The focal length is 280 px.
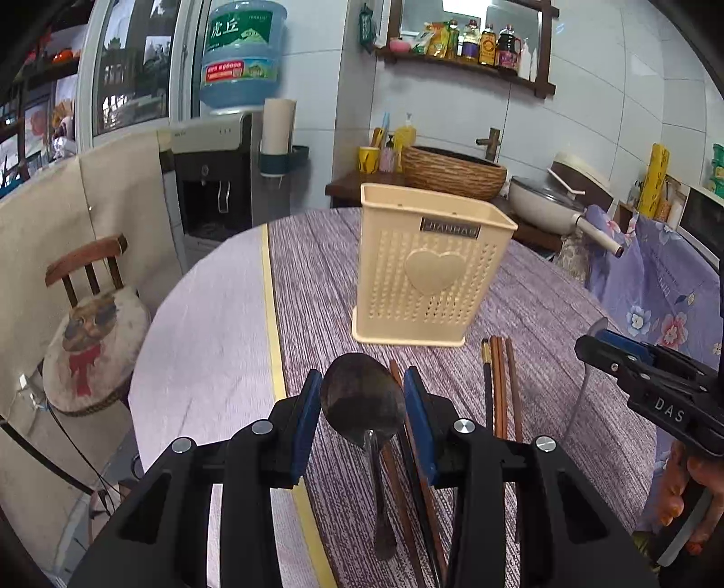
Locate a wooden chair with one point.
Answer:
(91, 317)

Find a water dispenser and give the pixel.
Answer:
(213, 181)

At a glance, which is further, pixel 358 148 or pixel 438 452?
pixel 358 148

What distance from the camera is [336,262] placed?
0.428 metres

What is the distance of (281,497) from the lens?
0.163 metres

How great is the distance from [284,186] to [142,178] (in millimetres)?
505

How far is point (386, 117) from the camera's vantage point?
1.014 m

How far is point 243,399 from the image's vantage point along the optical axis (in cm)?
22.7

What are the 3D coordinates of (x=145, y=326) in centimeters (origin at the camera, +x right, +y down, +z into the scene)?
(-42.9, 4.4, 42.5)

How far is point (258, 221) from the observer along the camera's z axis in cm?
81.5

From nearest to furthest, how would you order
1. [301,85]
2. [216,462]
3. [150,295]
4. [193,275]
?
[216,462] < [193,275] < [301,85] < [150,295]

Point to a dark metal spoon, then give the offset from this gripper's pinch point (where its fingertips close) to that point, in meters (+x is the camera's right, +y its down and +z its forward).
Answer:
[362, 403], offset (0.000, 0.008, -0.017)

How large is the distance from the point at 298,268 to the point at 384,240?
8.33 inches

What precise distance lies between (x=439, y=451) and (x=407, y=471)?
0.150 meters

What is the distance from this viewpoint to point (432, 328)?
0.962ft

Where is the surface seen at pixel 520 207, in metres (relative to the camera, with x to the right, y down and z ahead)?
(0.501, -0.308, 0.746)

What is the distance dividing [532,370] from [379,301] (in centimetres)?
20.8

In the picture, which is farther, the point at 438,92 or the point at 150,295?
the point at 438,92

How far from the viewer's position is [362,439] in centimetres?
10.9

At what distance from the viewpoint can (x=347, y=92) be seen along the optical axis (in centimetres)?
75.7

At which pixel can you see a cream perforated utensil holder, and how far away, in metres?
(430, 272), 0.245 metres
